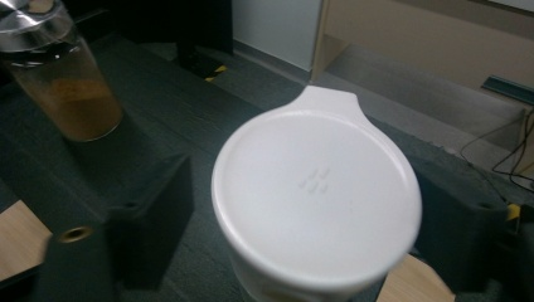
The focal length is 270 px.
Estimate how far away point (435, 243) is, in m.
0.078
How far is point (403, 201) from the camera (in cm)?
7.8
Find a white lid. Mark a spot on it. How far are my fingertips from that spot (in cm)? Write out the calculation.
Where the fingertips would meet: pixel (288, 166), depth: about 11.2 cm
White lid: pixel (315, 194), depth: about 8.0 cm
Forward = object depth - fingertip depth = 8.0 - 11.2 = -3.2 cm
Right of the fingertips: about 0.5 cm
Down from the fingertips: about 0.6 cm
Straight-line distance = sqrt(forward^2 + right^2 + down^2) = sqrt((-3.2)^2 + 0.5^2 + 0.6^2) = 3.3 cm
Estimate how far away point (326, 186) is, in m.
0.081
